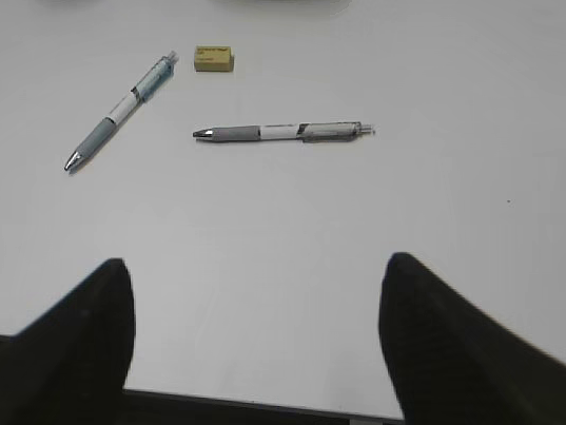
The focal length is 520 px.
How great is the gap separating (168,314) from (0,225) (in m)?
0.14

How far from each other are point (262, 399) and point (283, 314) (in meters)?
0.05

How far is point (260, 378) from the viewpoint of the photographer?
1.060 ft

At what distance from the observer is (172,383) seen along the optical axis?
0.32 metres

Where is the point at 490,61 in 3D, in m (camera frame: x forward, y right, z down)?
(0.463, 0.184, -0.134)

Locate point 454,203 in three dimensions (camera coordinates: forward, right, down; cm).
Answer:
(38.8, 12.7, -0.7)

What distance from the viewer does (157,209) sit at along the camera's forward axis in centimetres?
38.1

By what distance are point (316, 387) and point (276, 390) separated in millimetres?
24

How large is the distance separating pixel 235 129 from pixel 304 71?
92mm

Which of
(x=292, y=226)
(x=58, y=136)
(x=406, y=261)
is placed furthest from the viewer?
(x=58, y=136)

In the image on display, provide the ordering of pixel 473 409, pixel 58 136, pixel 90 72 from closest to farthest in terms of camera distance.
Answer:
pixel 473 409 < pixel 58 136 < pixel 90 72

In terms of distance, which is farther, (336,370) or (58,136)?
(58,136)

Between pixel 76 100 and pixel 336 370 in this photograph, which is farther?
pixel 76 100

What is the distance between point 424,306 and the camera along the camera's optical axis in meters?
0.10

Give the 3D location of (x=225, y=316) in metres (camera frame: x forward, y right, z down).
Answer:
(0.341, -0.038, 0.068)

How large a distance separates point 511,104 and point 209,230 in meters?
0.27

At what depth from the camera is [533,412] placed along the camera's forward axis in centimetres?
6.6

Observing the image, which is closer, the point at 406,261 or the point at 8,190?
the point at 406,261

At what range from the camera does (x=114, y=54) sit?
0.46 meters

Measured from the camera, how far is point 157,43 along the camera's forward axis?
470mm

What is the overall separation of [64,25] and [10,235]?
0.737 ft

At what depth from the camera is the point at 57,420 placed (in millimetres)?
79

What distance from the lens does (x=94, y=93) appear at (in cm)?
43.7
